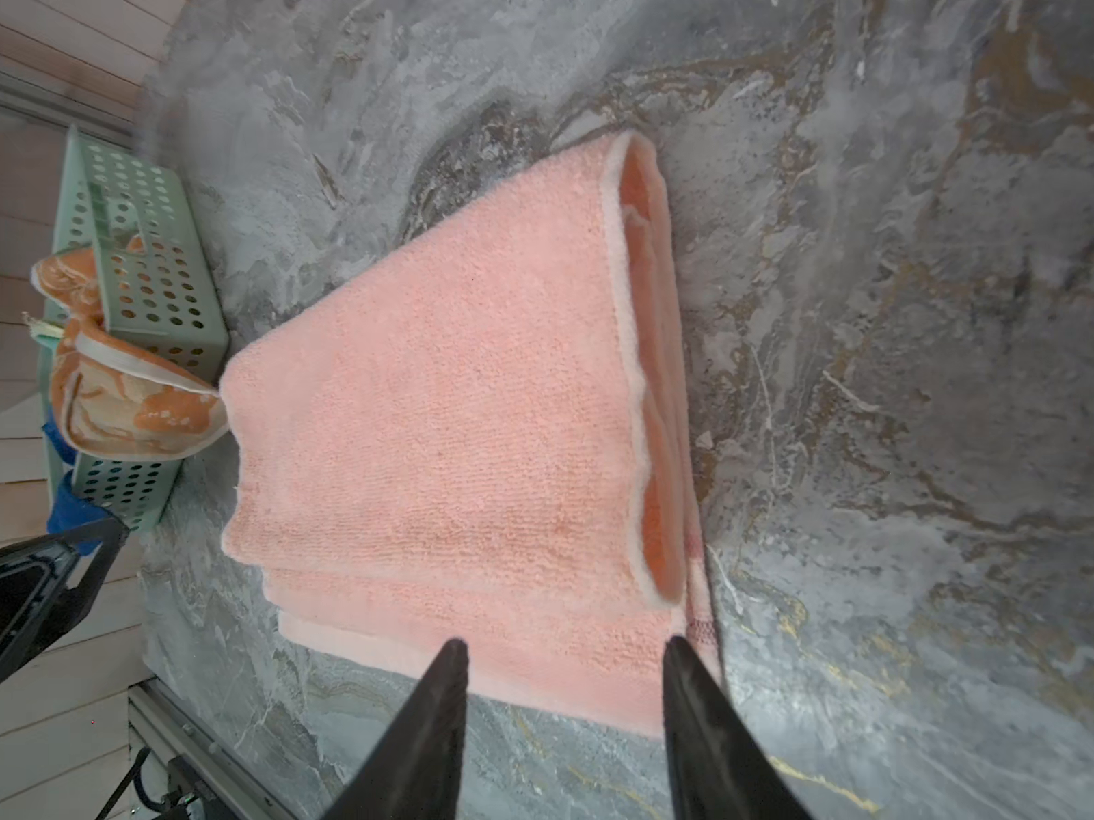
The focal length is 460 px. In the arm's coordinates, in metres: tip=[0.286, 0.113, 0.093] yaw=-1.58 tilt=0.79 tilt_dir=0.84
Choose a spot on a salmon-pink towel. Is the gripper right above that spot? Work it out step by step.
Salmon-pink towel: pixel (460, 414)
Where the gripper would land: (662, 589)
Gap right in the picture ~ -0.099 m
Gap up in the picture ~ 0.048 m
Picture right, in the arm's axes = (cos(yaw), sin(yaw)) = (cos(-1.58), sin(-1.58)) = (-0.009, -1.000)
Picture up, in the arm's axes = (-sin(yaw), cos(yaw)) = (1.000, -0.009)
Move = gap right * picture right + gap up * picture up = -0.099 * (-0.009, -1.000) + 0.048 * (1.000, -0.009) = (0.049, 0.099) m
Goal = tip + move = (0.286, 0.113) + (0.049, 0.099) = (0.335, 0.212) m
Length of the move = sqrt(0.049**2 + 0.099**2) = 0.110 m
Lined up (within 0.02 m)? 0.110 >= 0.02, so no
